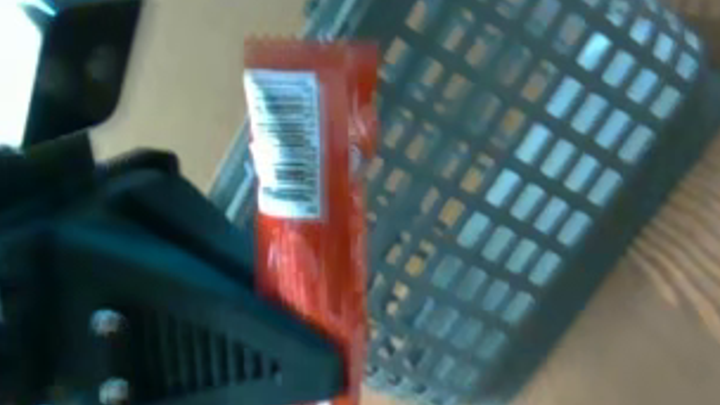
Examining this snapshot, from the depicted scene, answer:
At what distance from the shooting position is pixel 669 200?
1.909 feet

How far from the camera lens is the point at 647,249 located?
1.884ft

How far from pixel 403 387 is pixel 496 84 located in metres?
0.240

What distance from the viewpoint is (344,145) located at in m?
0.186

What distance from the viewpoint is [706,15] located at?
67.2 centimetres

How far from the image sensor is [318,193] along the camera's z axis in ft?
0.616

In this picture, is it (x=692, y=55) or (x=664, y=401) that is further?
(x=692, y=55)

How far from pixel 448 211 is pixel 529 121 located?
0.265 ft

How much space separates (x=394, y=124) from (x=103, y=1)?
1.106 ft

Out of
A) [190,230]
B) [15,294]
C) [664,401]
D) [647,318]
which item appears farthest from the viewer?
[647,318]

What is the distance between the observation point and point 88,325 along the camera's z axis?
7.77 inches

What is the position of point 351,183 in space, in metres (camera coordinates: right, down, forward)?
(-0.002, -0.004, 0.189)

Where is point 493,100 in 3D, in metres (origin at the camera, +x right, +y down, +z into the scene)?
(0.087, -0.066, 0.524)

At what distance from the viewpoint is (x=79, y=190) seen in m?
0.223

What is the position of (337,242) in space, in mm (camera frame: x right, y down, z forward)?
(-6, 10, 191)

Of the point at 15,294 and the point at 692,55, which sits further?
the point at 692,55

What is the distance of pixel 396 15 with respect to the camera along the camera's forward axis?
494 millimetres

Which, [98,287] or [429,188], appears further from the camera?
[429,188]

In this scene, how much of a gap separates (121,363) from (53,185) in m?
0.060

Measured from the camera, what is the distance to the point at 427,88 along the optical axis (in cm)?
51.3

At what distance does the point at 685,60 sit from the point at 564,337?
22.0 centimetres

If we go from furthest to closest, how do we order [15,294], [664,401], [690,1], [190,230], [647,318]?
[690,1] → [647,318] → [664,401] → [190,230] → [15,294]
